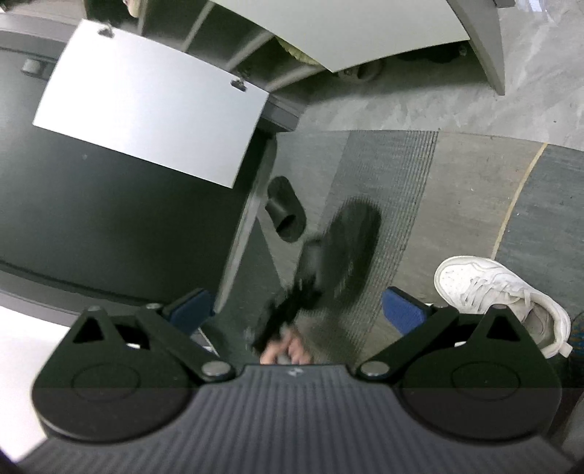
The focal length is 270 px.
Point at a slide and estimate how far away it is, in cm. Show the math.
Position in the image: (287, 210)
Edge pixels: (269, 217), (299, 202)
Apparent span = √((299 − 269)² + (217 − 202)²) = 34 px
Physical span ≈ 11.4 cm
Distance from the camera = focal length × physical span / apparent span = 270 × 11.4 / 34 = 90.5 cm
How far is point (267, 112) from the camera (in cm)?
97.0
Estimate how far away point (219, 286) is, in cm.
122.7
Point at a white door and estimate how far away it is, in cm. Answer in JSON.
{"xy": [153, 113], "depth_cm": 73.6}
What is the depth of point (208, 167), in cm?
89.1
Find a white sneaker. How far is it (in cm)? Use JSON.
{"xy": [504, 292], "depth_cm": 29.4}
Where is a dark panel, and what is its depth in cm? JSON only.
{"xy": [110, 219], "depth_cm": 90.4}
